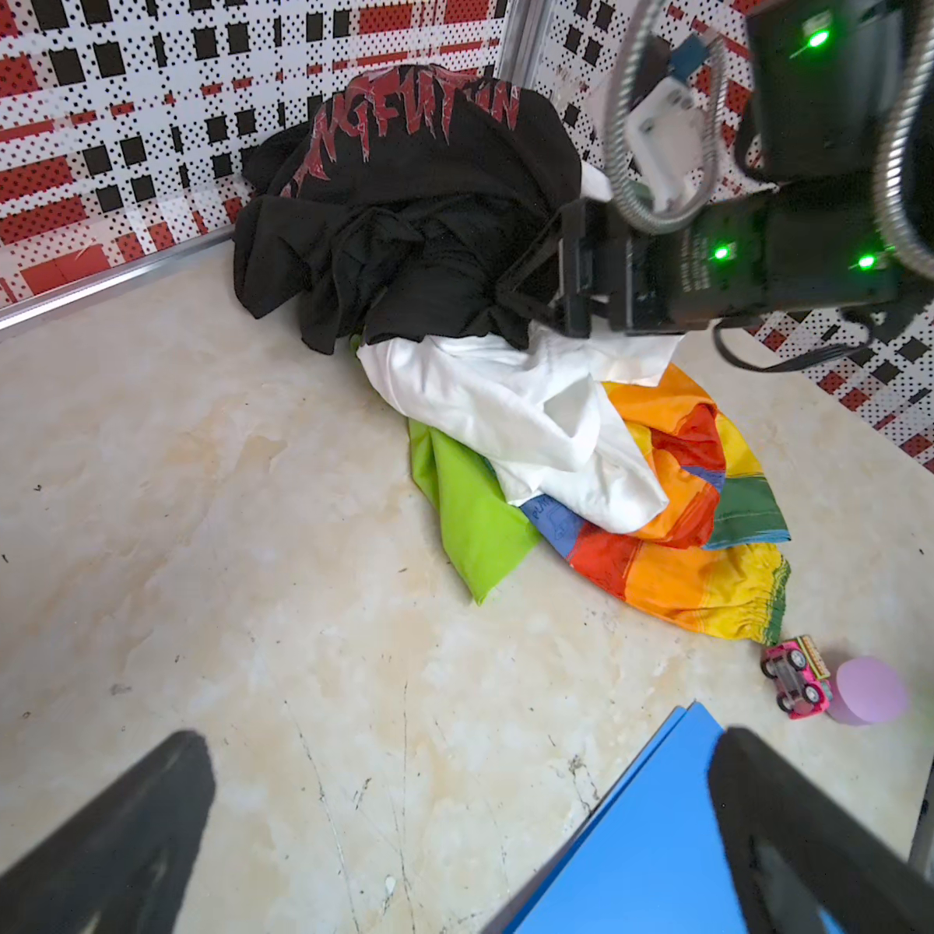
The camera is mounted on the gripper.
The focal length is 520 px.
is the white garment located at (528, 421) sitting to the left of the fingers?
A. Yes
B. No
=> B. No
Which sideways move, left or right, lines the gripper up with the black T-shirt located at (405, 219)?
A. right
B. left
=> B. left
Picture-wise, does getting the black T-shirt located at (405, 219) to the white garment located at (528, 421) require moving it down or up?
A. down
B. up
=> A. down
